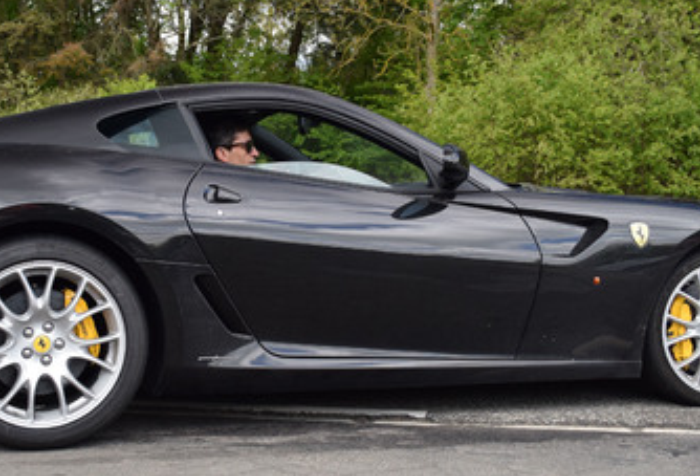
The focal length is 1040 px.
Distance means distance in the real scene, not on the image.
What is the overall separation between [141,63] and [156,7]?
2.20 m

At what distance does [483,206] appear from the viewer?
14.4 ft

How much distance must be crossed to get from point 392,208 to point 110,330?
1.22 m

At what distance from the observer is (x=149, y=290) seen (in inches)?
151

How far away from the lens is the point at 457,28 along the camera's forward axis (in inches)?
1004

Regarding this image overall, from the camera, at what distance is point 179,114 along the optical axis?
413cm

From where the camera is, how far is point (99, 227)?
148 inches

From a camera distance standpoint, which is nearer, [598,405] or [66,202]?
[66,202]

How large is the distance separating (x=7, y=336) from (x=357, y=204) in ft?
4.70

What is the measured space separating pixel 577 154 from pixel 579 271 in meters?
11.4

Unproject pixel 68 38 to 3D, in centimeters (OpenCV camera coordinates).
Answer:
(-742, -525, 2682)

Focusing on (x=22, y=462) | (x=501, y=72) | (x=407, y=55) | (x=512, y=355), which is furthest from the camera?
(x=407, y=55)

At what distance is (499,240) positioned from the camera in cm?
430

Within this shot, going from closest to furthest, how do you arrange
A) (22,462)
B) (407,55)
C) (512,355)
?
(22,462) < (512,355) < (407,55)

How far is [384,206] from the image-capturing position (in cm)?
418

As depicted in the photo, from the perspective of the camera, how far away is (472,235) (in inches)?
168

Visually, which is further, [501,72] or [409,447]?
[501,72]

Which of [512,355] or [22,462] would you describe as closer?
[22,462]

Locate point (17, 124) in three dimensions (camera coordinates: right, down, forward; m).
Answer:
(-1.30, -0.44, 3.98)

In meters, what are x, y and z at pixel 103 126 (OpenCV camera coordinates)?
(-0.97, -0.44, 4.03)

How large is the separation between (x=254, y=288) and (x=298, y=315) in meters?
0.20

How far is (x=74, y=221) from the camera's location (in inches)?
147

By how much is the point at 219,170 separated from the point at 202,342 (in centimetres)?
67
